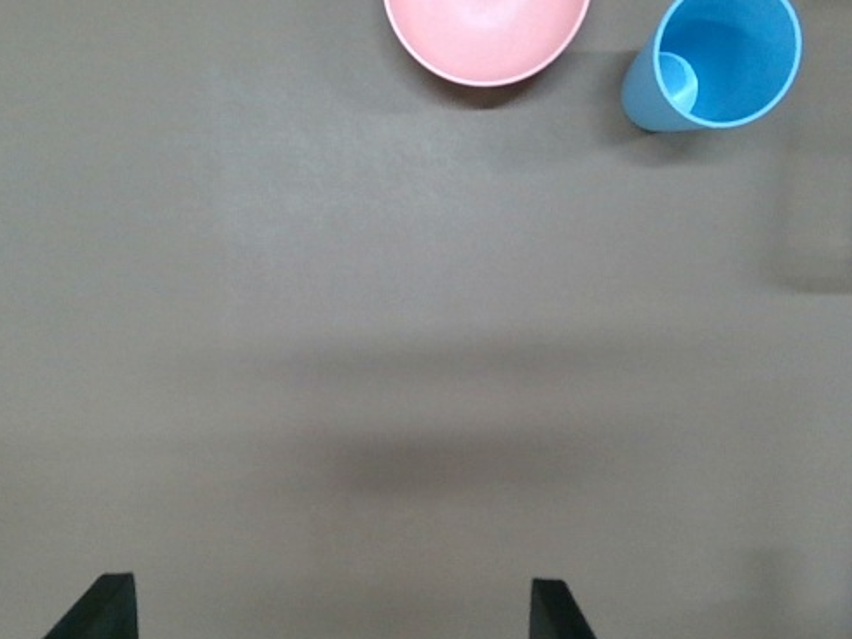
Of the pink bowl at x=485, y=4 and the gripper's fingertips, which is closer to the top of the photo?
The pink bowl at x=485, y=4 is nearer the top of the photo than the gripper's fingertips.

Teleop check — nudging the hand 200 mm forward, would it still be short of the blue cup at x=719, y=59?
Yes.

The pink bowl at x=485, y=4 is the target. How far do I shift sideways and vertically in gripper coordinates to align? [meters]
Move 0.085 m to the right and 0.264 m up.

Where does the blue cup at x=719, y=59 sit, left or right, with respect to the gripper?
Confirmed: right.

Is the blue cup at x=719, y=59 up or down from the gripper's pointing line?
In the end effector's frame, the vertical direction toward the blue cup at x=719, y=59 is up.

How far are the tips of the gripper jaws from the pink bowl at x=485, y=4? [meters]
0.435 m from the fingertips.

